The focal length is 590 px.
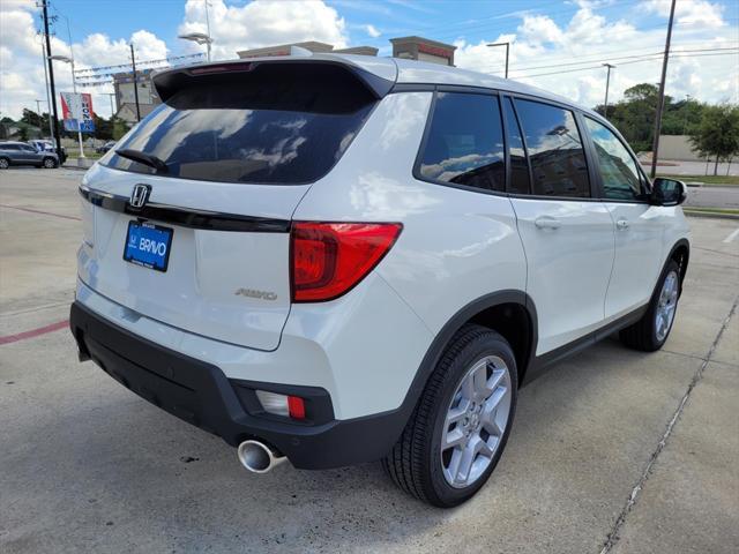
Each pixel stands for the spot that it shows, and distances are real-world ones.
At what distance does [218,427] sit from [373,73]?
138 cm

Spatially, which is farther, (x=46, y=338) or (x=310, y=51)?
(x=46, y=338)

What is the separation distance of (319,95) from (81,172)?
101 feet

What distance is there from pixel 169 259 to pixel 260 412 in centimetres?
66

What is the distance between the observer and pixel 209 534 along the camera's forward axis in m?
2.35

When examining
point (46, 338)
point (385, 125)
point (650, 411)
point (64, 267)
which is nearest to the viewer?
point (385, 125)

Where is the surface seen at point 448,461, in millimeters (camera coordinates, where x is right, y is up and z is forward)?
(341, -795, 2533)

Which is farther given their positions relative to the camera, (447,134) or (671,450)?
(671,450)

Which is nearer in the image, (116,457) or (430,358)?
(430,358)

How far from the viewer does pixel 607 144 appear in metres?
3.69

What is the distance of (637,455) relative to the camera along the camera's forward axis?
307cm

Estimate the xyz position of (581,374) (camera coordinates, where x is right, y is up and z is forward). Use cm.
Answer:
(151, -69, 418)

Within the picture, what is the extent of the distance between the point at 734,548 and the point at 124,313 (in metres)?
2.65

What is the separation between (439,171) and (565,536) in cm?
158

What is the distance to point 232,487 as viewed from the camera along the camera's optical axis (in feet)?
8.76

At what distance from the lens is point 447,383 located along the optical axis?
7.45 feet

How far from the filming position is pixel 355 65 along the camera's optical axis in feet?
6.92

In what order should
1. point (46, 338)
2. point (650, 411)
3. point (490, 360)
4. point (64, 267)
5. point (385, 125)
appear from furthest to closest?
point (64, 267) → point (46, 338) → point (650, 411) → point (490, 360) → point (385, 125)

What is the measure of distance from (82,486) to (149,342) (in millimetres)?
952

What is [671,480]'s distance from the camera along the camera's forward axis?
2.84 meters

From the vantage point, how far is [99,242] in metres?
2.55

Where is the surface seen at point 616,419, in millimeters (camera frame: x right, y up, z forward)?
(1461, -845, 3479)

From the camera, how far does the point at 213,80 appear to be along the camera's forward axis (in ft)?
8.25
